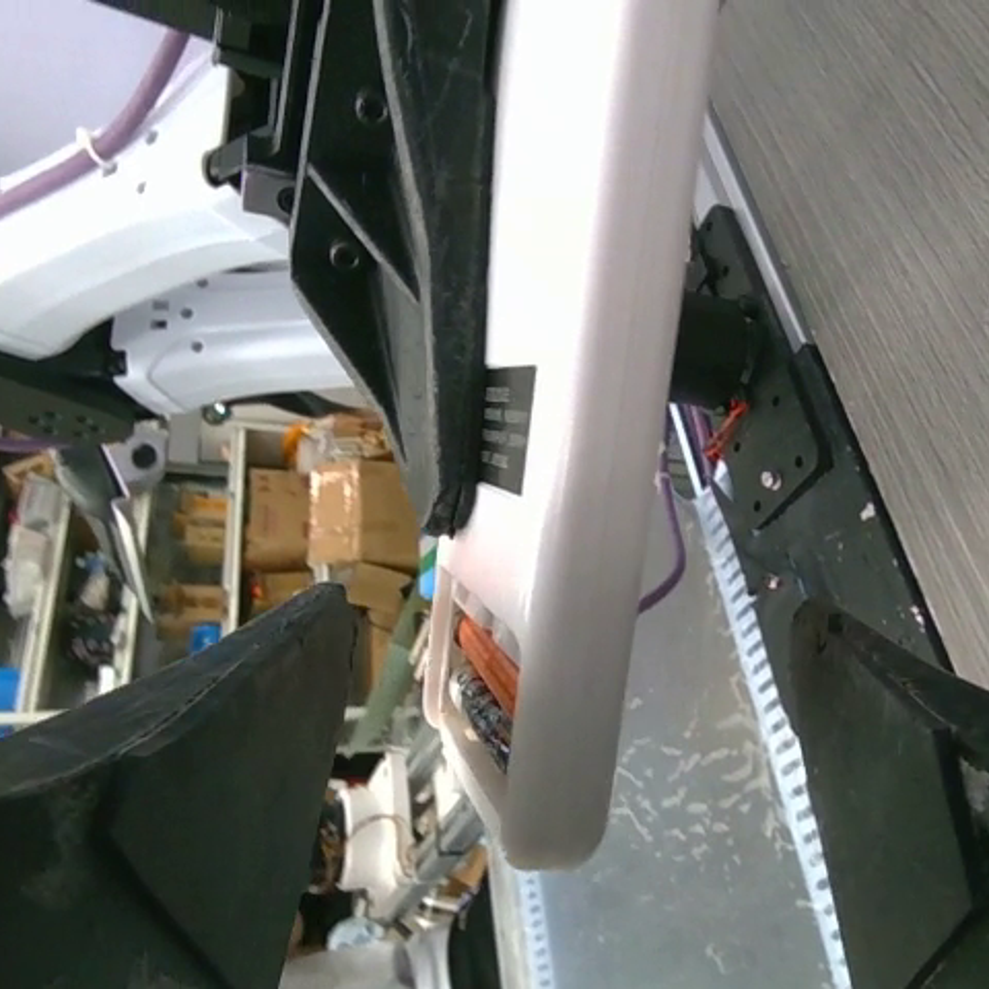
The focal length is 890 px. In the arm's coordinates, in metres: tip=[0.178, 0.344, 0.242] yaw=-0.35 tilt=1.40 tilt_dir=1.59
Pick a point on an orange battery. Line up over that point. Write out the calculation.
Orange battery: at (487, 664)
Going straight down, the gripper lands at: (568, 597)
Error right in the picture ≈ 0.010 m (as if seen from straight overhead; perspective puts the point's pixel left of the landing spot)
Error up in the picture ≈ -0.013 m
Picture right, in the arm's axes = (cos(yaw), sin(yaw)) = (cos(-0.35), sin(-0.35)) = (0.939, -0.343)
Picture up, in the arm's axes = (-sin(yaw), cos(yaw)) = (0.343, 0.939)
Move = error right · picture right + error up · picture up = 0.010 · (0.939, -0.343) + (-0.013) · (0.343, 0.939) = (0.005, -0.016) m
Target = tip + move = (0.178, 0.344) + (0.005, -0.016) = (0.183, 0.328) m
Distance to move = √(0.005² + (-0.016)²) = 0.017 m
Lined up before the move (within 0.02 m)? 0.017 < 0.02, so yes
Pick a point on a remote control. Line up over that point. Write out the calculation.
Remote control: at (594, 310)
Going straight down, the gripper lands at: (568, 597)
Error right in the picture ≈ 0.050 m
Error up in the picture ≈ 0.024 m
Picture right, in the arm's axes = (cos(yaw), sin(yaw)) = (cos(-0.35), sin(-0.35)) = (0.939, -0.343)
Picture up, in the arm's axes = (-sin(yaw), cos(yaw)) = (0.343, 0.939)
Move = error right · picture right + error up · picture up = 0.050 · (0.939, -0.343) + 0.024 · (0.343, 0.939) = (0.055, 0.005) m
Target = tip + move = (0.178, 0.344) + (0.055, 0.005) = (0.233, 0.349) m
Distance to move = √(0.055² + 0.005²) = 0.055 m
Lined up before the move (within 0.02 m)? 0.055 ≥ 0.02, so no
